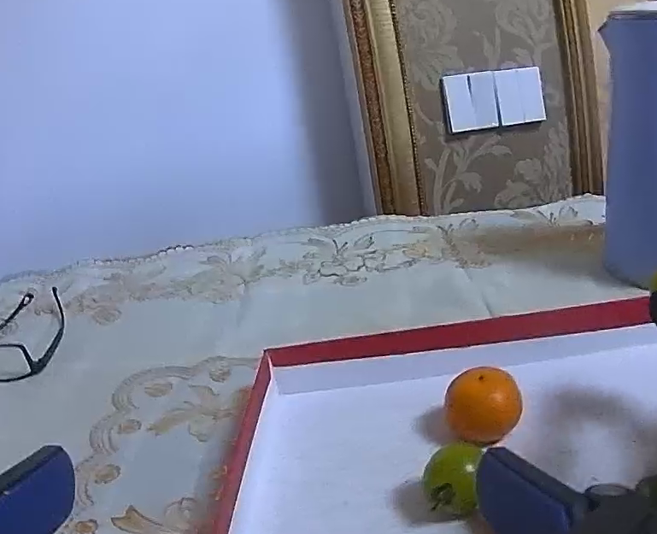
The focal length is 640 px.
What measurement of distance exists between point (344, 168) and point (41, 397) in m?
0.698

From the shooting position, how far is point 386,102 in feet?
3.037

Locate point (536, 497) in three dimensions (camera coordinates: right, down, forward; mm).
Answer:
(38, 41, 106)

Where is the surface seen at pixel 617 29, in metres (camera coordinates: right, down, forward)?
(0.236, -0.193, 0.454)

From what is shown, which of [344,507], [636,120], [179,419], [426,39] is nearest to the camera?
[344,507]

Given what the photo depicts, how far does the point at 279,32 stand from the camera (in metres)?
0.968

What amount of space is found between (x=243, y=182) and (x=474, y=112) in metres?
0.388

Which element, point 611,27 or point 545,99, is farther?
point 545,99

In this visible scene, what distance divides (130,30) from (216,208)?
32.6 centimetres

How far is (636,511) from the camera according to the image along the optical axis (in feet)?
0.286

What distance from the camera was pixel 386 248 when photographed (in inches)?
26.11

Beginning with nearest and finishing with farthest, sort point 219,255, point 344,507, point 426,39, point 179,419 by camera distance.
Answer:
point 344,507
point 179,419
point 219,255
point 426,39

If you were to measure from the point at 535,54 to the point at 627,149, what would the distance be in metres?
0.552

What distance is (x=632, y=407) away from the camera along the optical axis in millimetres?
339

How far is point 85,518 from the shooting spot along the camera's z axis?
0.317 metres

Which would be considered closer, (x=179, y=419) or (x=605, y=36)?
(x=179, y=419)

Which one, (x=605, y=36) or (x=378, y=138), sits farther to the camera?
(x=378, y=138)

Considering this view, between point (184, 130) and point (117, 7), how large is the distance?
0.231 meters

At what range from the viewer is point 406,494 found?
1.008 feet

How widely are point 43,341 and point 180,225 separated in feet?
1.610

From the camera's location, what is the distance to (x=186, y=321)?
21.93 inches

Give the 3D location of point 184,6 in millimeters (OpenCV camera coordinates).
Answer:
(-219, -414, 929)

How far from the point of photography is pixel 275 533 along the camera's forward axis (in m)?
0.293
